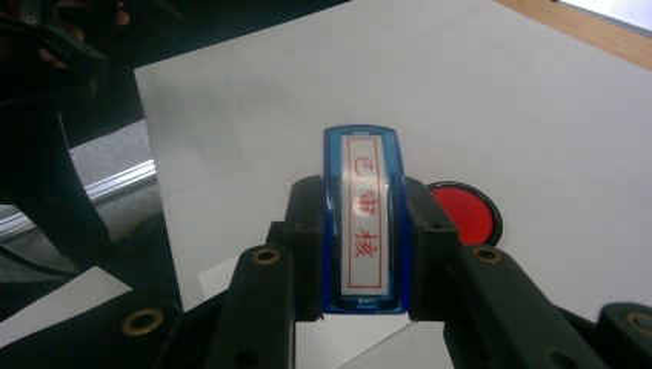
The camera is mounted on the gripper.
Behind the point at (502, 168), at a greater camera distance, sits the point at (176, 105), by 4.3 inches.
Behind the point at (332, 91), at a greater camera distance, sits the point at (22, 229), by 32.9 inches.
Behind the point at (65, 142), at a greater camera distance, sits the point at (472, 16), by 3.1 inches.
